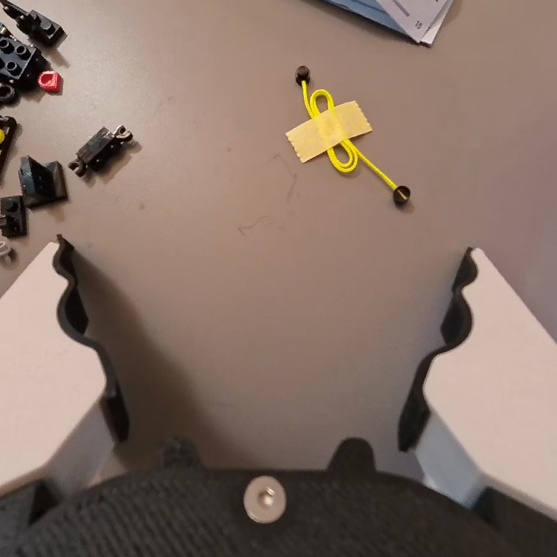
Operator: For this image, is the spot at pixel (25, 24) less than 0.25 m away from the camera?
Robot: Yep.
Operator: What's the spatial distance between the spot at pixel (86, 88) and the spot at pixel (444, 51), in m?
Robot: 0.160
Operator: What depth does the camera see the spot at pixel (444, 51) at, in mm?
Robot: 155
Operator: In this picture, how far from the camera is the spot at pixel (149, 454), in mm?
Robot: 130
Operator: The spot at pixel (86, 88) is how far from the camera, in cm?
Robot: 14.6
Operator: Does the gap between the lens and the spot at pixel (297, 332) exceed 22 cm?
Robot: Nope.
